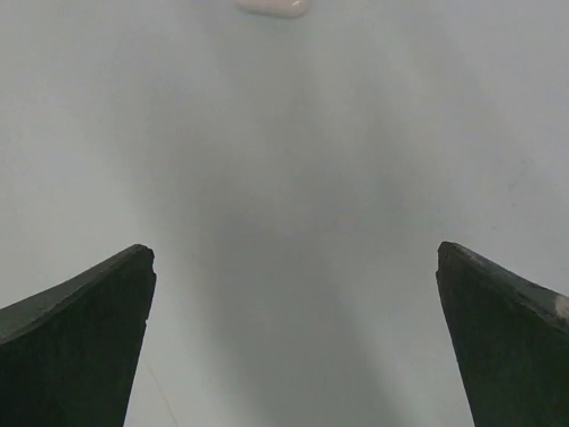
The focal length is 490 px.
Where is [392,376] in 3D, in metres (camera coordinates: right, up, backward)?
(0.060, -0.091, -0.272)

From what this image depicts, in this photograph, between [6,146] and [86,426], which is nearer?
[86,426]

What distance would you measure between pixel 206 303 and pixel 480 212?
172 millimetres

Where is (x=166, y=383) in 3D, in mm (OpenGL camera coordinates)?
(-77, -111, -321)

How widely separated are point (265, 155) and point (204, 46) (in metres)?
0.080

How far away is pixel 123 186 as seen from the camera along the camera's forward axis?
32.6 centimetres

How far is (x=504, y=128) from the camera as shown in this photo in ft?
0.806

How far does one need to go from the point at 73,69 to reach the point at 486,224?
285 mm

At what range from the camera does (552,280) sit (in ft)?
0.794

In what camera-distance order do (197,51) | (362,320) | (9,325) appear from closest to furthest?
(9,325) < (362,320) < (197,51)

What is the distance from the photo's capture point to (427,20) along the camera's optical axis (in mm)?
256

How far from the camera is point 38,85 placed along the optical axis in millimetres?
346

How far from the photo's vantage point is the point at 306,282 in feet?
0.939

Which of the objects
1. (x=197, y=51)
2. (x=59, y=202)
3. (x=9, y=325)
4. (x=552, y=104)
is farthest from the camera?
(x=59, y=202)

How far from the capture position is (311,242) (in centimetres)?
28.4

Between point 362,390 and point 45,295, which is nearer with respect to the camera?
point 45,295

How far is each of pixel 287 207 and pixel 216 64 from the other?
0.099m

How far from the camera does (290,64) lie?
0.928 ft

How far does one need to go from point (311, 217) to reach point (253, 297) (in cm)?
6.1

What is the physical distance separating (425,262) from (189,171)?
6.05 inches

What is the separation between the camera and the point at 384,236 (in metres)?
0.270

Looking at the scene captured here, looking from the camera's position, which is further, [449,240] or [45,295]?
[449,240]

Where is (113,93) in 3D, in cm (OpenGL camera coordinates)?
(-11.4, 8.1, -32.5)
